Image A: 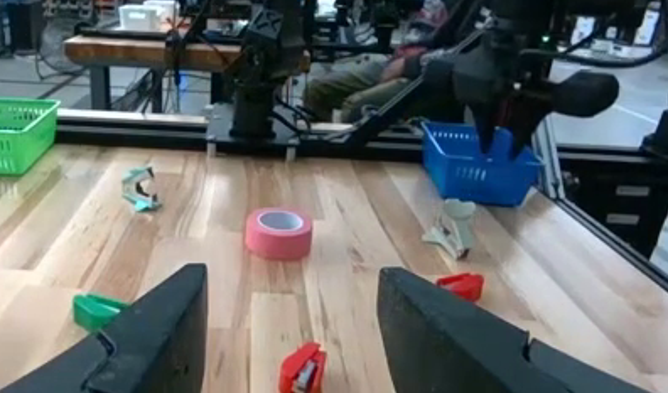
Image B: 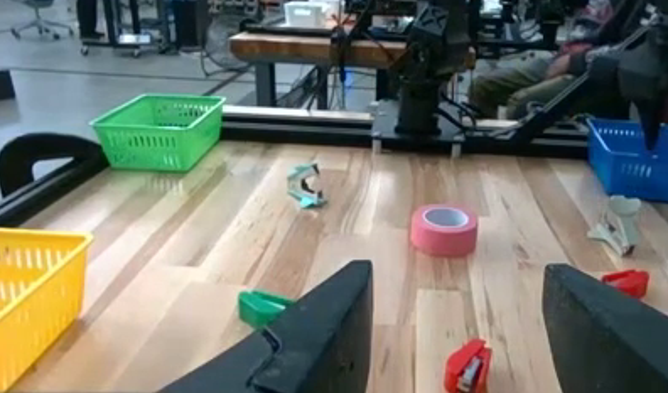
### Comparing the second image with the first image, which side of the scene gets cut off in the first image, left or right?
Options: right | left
left

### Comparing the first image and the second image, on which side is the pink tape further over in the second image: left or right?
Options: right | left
right

